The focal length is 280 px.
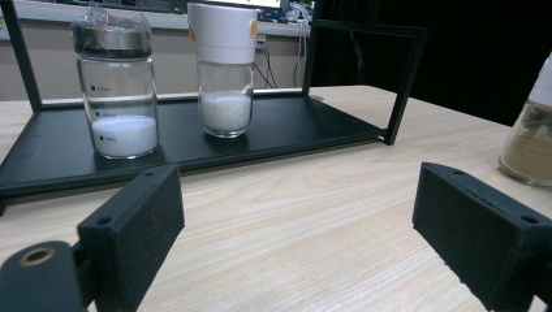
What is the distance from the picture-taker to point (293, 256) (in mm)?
178

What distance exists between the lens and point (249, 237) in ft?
0.621

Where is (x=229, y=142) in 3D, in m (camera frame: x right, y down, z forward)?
(-0.049, -0.015, 0.302)

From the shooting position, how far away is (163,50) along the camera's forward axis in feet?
4.831

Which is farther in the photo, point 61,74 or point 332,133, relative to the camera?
point 61,74

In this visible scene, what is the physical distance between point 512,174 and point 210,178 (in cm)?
31.9

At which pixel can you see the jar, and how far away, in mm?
(530, 139), 280 mm

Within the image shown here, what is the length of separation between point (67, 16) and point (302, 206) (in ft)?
4.970

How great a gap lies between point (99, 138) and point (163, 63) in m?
1.421

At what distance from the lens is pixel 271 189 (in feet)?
0.806

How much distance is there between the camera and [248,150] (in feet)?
0.953

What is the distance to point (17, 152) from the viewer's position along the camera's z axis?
0.241 meters

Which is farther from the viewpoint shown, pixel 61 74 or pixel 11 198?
pixel 61 74

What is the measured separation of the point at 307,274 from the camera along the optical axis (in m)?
0.165

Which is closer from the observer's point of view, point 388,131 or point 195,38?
point 195,38

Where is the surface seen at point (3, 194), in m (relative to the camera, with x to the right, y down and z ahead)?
(-0.180, 0.025, 0.186)

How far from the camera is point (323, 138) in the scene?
318 mm

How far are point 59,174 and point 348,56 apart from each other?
4.978 ft
